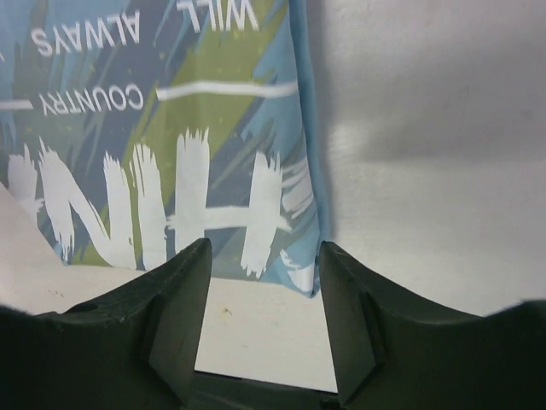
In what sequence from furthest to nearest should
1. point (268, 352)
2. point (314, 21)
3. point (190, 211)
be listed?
point (268, 352) → point (190, 211) → point (314, 21)

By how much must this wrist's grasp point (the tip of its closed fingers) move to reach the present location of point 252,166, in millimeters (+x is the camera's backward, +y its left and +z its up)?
(-47, 8, 40)

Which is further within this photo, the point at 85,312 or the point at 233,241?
the point at 233,241

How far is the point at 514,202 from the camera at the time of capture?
0.172m

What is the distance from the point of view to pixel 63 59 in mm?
207

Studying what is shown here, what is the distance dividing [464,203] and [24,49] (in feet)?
0.928

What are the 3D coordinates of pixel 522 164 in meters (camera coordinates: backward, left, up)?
(-0.161, -0.122, 0.019)

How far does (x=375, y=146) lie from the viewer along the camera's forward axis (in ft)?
0.590

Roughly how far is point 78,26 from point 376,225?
0.693 ft

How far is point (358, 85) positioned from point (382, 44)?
0.021 m

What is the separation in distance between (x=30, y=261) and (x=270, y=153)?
0.332m

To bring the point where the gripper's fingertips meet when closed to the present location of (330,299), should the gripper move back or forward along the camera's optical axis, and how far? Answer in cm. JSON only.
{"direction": "back", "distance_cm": 2.5}

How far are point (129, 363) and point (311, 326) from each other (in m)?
0.232

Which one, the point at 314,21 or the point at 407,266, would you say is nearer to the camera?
the point at 314,21

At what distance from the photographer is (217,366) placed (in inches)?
14.11

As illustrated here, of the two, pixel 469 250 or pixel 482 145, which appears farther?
pixel 469 250

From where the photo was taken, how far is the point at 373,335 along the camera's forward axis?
7.5cm

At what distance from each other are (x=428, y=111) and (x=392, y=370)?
13.6 cm

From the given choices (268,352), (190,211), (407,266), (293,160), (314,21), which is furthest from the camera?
(268,352)

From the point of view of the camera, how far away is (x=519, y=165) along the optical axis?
6.39 inches

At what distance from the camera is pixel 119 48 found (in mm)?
191

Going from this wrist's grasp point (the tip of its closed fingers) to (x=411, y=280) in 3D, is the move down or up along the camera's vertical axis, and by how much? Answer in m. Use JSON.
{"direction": "down", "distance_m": 0.032}

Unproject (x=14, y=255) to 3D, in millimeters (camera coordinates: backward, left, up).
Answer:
(-369, 285, -58)

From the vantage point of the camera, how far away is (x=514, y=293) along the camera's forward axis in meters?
0.201

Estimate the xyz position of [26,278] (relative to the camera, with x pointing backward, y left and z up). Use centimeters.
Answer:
(-39.0, 28.8, -8.8)

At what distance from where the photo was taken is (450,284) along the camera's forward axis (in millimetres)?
212

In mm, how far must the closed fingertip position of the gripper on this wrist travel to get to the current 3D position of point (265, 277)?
99
